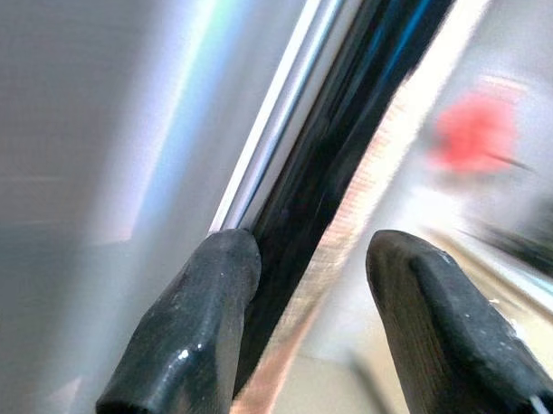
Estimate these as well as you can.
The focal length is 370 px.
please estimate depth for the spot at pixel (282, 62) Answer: 10.2 cm
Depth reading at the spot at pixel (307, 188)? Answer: 9.1 cm
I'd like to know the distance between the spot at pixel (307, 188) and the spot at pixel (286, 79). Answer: 2.8 cm
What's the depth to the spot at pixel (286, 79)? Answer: 9.2 cm
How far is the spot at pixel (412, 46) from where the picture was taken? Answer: 8.0 cm
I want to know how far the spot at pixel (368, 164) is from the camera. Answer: 8.7 cm
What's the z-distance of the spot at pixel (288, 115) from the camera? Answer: 9.2 cm
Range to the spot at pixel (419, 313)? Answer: 6.6 cm
